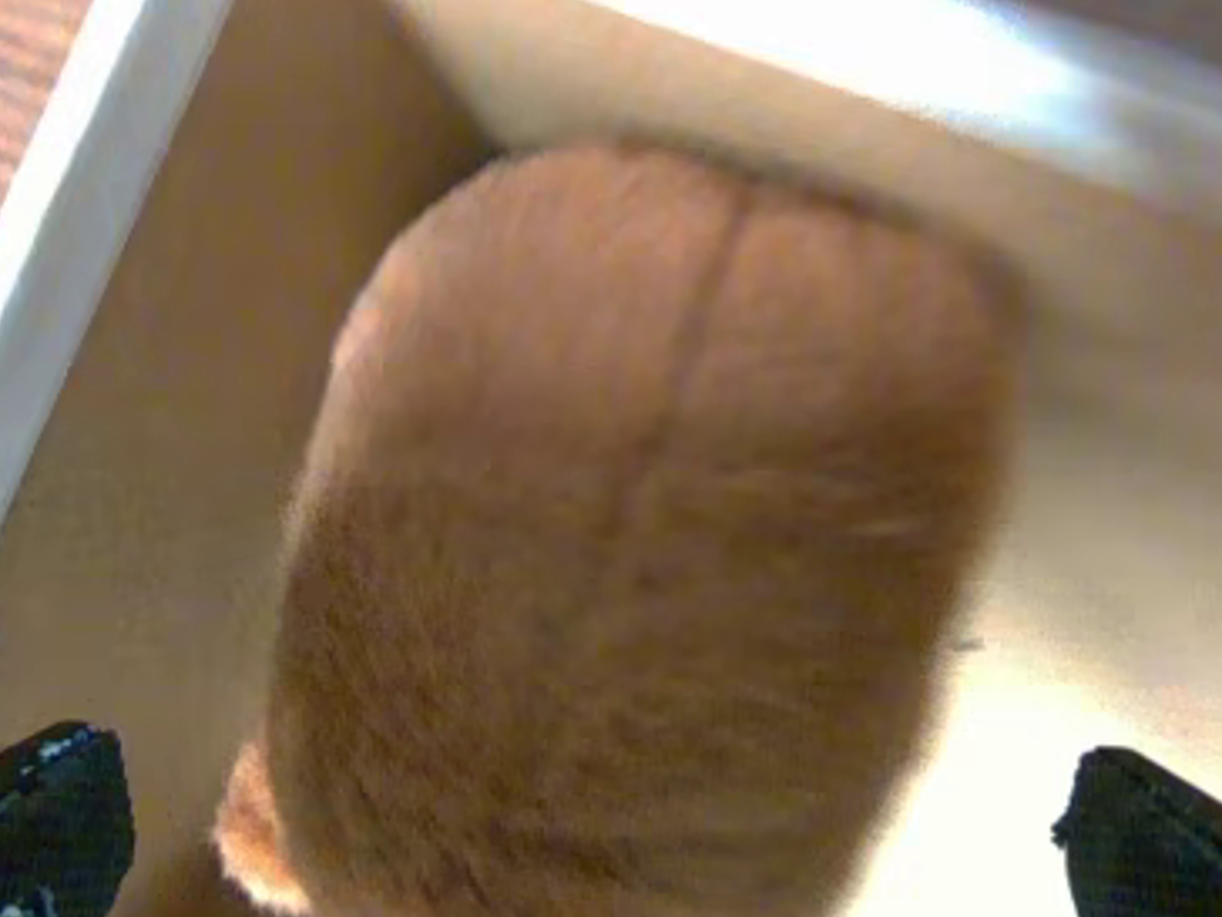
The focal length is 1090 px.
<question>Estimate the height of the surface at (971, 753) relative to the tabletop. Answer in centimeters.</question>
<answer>Approximately 0.0 centimeters</answer>
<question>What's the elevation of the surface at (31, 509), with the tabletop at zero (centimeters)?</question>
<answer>Approximately 8.6 centimeters</answer>
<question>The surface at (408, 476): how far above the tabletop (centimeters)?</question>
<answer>Approximately 7.2 centimeters</answer>
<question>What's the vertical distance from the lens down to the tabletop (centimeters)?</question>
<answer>Approximately 17.9 centimeters</answer>
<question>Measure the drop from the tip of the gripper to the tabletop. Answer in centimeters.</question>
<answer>Approximately 8.3 centimeters</answer>
